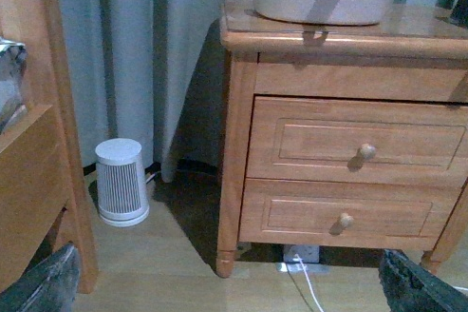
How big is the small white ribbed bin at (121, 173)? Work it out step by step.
Real size ≈ 21.3 cm
Edge pixels: (115, 139), (126, 225)
Size in pixels = √((126 - 115)² + (225 - 139)²) = 87 px
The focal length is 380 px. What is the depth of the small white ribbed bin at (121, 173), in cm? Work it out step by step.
Depth = focal length · real size / size in pixels = 380 · 21.3 / 87 = 93.0 cm
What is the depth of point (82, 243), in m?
0.67
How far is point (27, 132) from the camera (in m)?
0.46
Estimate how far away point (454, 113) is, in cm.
58.7
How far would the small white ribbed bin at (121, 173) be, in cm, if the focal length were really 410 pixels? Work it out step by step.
Depth = focal length · real size / size in pixels = 410 · 21.3 / 87 = 100.4 cm
